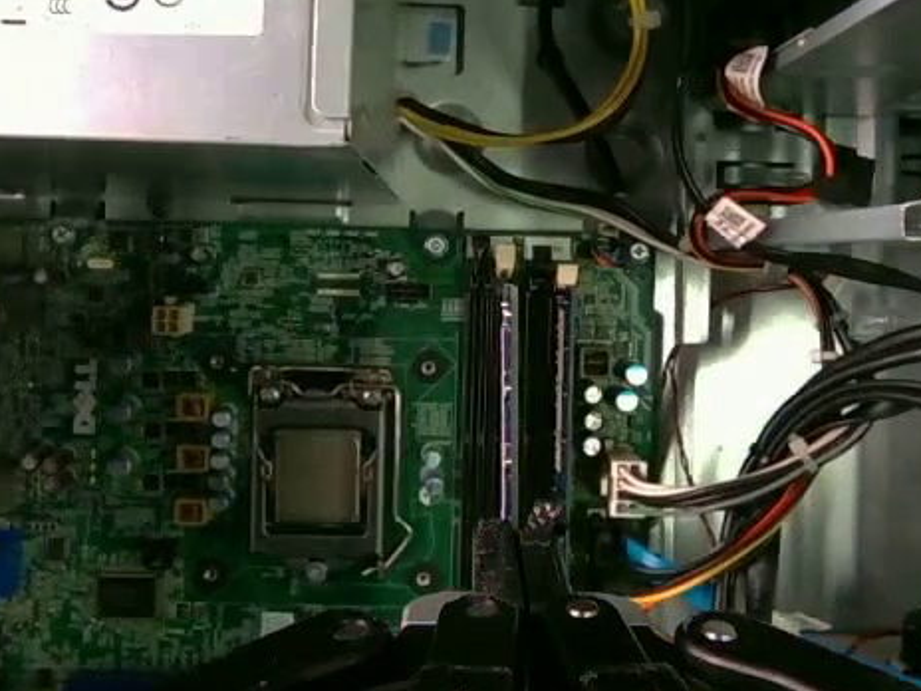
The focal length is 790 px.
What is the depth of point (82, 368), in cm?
27.8
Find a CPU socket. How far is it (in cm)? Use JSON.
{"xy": [326, 423], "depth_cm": 27.4}
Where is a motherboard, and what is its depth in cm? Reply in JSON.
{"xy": [229, 410], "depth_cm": 27.5}
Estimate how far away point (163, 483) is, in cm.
27.7
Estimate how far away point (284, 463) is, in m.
0.27
